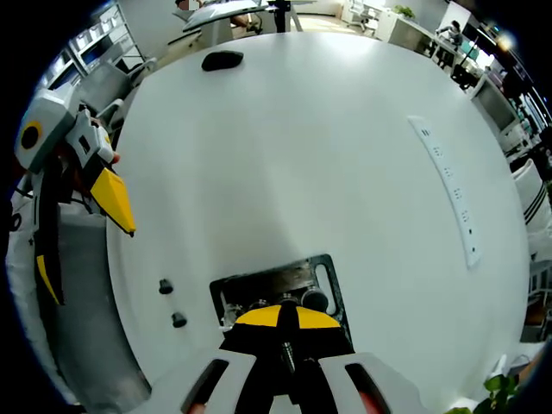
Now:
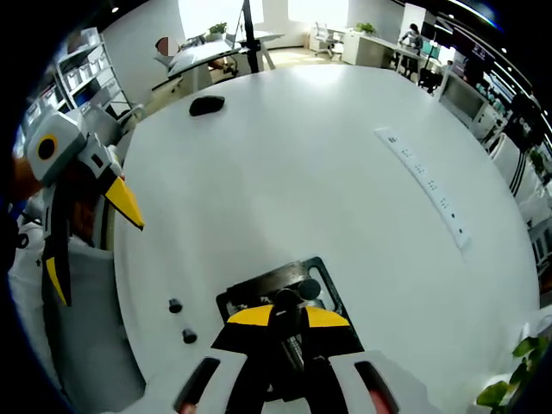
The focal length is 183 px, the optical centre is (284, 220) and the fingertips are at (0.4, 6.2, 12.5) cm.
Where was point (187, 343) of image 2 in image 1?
[176, 327]
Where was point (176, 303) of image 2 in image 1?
[167, 284]
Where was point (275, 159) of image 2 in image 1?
[295, 133]
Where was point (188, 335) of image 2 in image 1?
[178, 320]
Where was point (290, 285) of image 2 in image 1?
[294, 291]
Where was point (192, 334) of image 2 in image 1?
[182, 318]
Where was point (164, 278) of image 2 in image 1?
[159, 259]
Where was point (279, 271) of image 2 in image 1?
[284, 271]
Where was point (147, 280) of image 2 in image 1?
[140, 258]
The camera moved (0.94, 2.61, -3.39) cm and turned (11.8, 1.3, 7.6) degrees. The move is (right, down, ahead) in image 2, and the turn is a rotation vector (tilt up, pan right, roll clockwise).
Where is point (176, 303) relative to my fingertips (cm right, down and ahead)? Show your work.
Same point in image 1: (167, 284)
Lens distortion: large, but it mostly cancels out here
Corrected for the turn = (167, 284) rotated by (-11.8, -1.3, -7.6) degrees = (161, 350)
Parallax in y = 350 - 303 = 47 px
Pixels from centre = 350 - 220 = 130 px
Depth = (focal length * move down - pixels from centre * move ahead) / parallax = (183 * 2.61 - 130 * (-3.39)) / 47 = (477.63 - (-440.7)) / 47 = 918.33 / 47 = 19.5 cm
Right of the camera ≈ -14.3 cm
Down from the camera ≈ 10.9 cm
Offset = (right, down, depth) - fingertips = (-14.3, 10.9, 19.5) - (0.4, 6.2, 12.5) = (-14.7, 4.7, 7.0) cm
Would closing now pinch that exact spot? no
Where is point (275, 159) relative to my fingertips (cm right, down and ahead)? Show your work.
Same point in image 1: (295, 133)
Lens distortion: too large to triangulate
Estimated depth ≈ 28.9 cm
Right of the camera ≈ -1.5 cm
Down from the camera ≈ -10.0 cm
Offset = (right, down, depth) - fingertips = (-1.5, -10.0, 28.9) - (0.4, 6.2, 12.5) = (-1.9, -16.2, 16.4) cm
Would closing now pinch that exact spot? no
